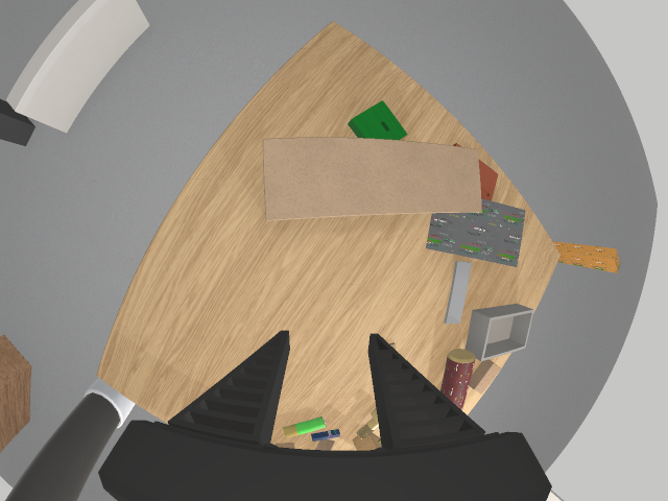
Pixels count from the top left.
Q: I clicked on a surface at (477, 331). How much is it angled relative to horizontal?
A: 90°
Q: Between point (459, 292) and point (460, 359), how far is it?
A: 11.7 cm
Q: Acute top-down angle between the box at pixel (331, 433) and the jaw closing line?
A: 6°
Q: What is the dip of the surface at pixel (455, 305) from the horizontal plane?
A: 2°
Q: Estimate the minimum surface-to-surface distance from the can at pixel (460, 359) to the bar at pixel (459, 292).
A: 5.3 cm
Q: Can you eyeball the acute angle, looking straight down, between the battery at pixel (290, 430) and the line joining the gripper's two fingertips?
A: 16°
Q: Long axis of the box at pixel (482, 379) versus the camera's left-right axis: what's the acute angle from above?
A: 52°
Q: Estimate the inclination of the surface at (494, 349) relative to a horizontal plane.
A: 89°
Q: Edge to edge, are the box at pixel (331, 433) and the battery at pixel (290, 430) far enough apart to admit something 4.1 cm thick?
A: No
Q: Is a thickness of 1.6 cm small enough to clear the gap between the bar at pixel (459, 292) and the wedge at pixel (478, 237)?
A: No
